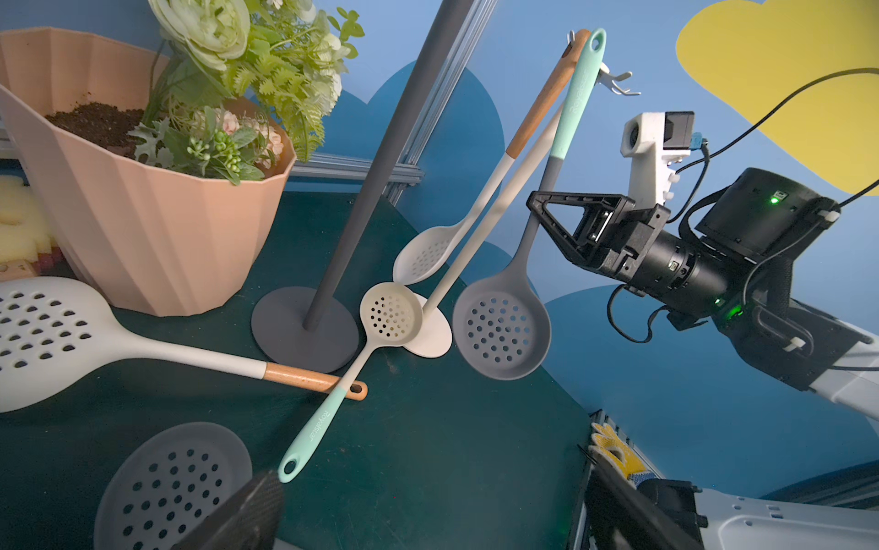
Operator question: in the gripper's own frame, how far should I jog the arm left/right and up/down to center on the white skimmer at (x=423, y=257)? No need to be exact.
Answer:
It's 1 centimetre to the left and 6 centimetres down.
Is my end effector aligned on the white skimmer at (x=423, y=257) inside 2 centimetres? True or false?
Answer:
false
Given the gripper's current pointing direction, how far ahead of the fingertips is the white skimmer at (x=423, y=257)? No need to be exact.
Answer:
The white skimmer at (x=423, y=257): 34 centimetres.
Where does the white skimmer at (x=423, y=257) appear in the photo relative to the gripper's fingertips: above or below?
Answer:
In the photo, the white skimmer at (x=423, y=257) is above the gripper's fingertips.
